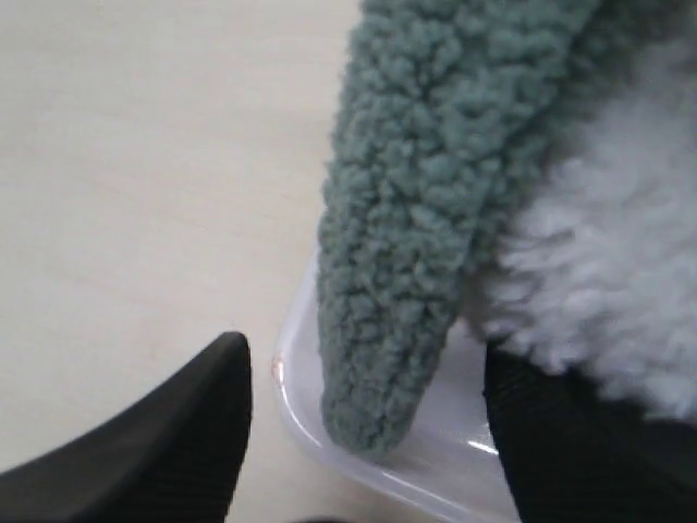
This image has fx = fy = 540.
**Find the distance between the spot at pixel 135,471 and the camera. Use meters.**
0.064 m.

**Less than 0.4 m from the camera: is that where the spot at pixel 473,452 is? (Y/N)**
Y

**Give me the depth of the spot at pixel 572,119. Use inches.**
Maybe 2.8 in.

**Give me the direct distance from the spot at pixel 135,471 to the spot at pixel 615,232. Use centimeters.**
Somewhere around 6.9 cm.

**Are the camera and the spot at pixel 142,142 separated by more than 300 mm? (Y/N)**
N

